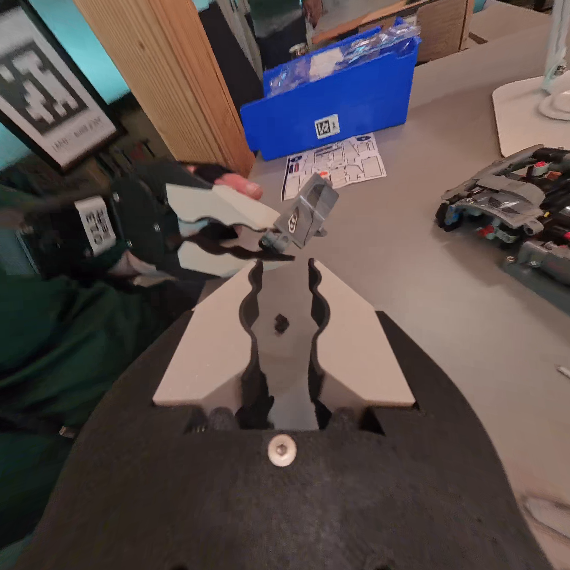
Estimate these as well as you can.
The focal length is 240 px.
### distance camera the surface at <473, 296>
About 20.3 centimeters.

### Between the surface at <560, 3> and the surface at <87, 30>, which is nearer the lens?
The surface at <560, 3>.

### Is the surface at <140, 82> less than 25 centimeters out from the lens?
No.

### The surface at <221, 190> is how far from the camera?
About 16.6 centimeters.

